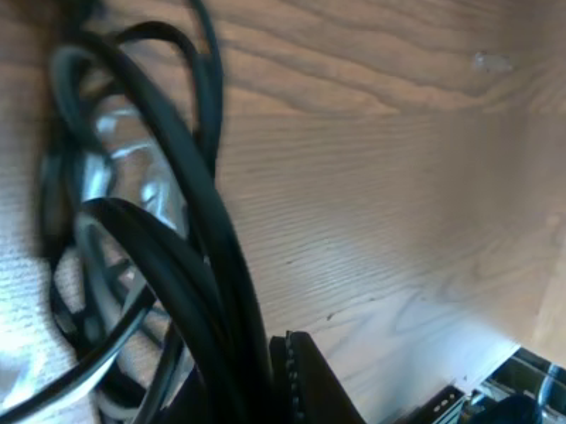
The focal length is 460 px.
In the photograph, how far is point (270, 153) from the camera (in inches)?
10.25

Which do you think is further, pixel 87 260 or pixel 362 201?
pixel 362 201

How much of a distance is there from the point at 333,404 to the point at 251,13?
19.8 centimetres

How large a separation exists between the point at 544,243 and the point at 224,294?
809 millimetres

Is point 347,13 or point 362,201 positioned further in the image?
point 362,201

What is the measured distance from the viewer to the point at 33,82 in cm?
16.2

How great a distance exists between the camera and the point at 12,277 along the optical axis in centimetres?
18.1

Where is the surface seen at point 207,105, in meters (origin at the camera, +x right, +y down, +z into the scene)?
(-0.035, -0.050, 0.211)

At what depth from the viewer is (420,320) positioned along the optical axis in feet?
1.655

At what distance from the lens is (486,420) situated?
1802mm

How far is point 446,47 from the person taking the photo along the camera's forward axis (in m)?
0.353

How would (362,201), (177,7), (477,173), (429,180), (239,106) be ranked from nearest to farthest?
1. (177,7)
2. (239,106)
3. (362,201)
4. (429,180)
5. (477,173)

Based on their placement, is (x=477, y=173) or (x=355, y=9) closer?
(x=355, y=9)

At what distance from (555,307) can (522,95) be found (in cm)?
55.4

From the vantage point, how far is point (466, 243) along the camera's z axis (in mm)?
519

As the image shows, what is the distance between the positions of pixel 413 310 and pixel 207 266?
16.99 inches

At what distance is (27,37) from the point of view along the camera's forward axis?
156 millimetres

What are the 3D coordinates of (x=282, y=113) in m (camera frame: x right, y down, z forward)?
(-0.001, -0.055, 0.256)

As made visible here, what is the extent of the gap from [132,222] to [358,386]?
412 millimetres

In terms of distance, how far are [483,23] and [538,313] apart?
2.328 feet

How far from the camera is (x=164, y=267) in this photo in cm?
8.1

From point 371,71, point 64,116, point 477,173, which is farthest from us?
point 477,173

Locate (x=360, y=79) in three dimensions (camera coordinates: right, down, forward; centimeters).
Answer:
(4.9, -8.5, 29.3)
